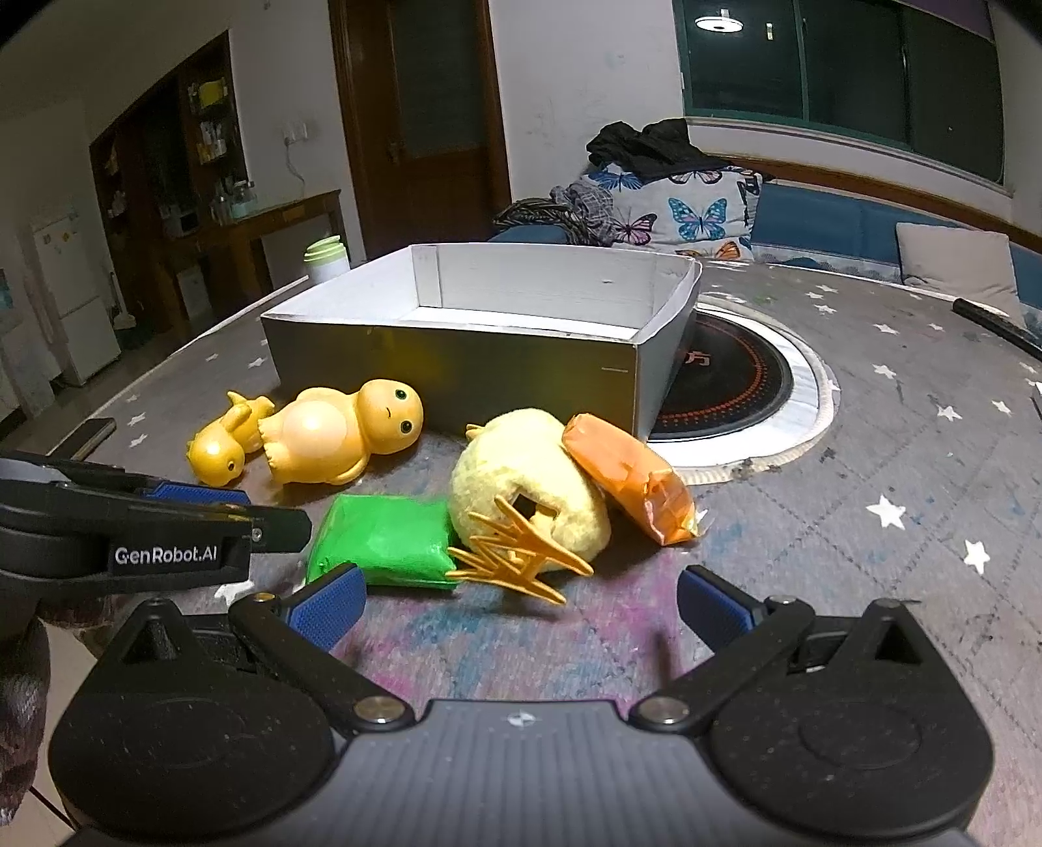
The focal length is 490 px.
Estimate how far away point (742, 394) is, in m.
0.303
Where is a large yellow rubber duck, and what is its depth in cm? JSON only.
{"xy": [338, 436], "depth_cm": 24.2}
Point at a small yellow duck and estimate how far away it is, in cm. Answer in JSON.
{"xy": [221, 443], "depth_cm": 25.3}
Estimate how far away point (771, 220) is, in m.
1.526
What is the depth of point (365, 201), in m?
2.192
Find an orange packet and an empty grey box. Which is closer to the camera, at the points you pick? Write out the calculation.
Orange packet: pixel (625, 482), depth ~ 16.4 cm
Empty grey box: pixel (469, 365), depth ~ 24.6 cm
Comparison: 16.4 < 24.6
Closer: orange packet
